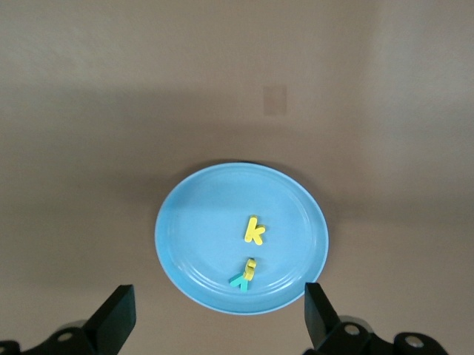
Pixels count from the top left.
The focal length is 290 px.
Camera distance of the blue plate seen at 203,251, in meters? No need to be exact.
The range from the camera to the blue plate seen at 203,251 is 0.36 meters.
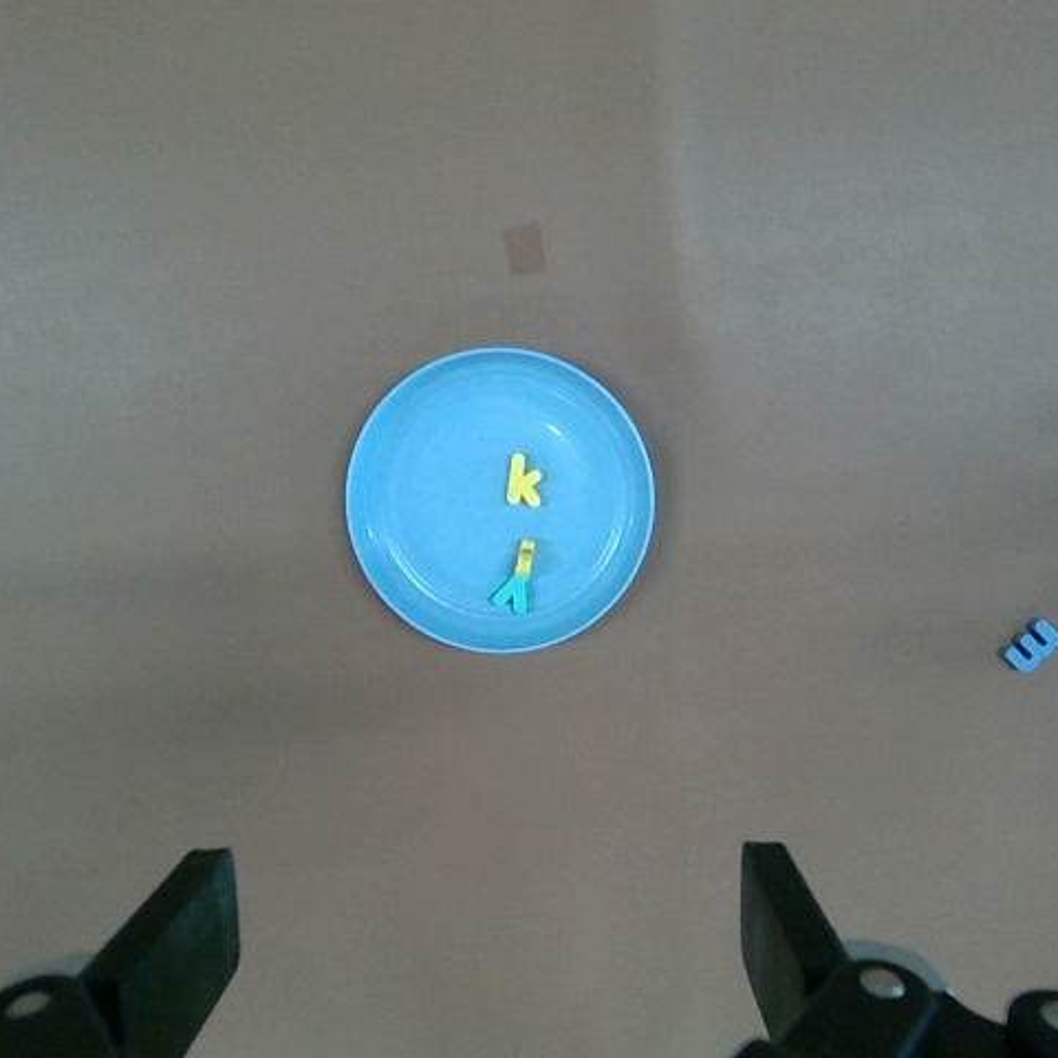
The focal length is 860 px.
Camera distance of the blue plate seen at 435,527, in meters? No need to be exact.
The range from the camera to the blue plate seen at 435,527 is 0.57 meters.
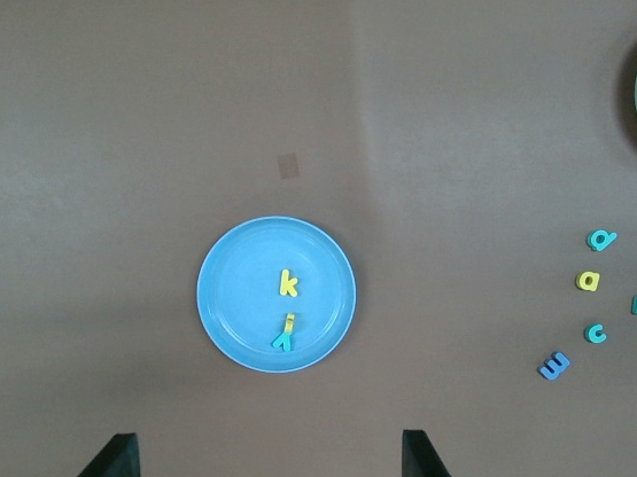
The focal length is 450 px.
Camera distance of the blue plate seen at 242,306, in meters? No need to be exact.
The range from the camera to the blue plate seen at 242,306 is 0.57 meters.
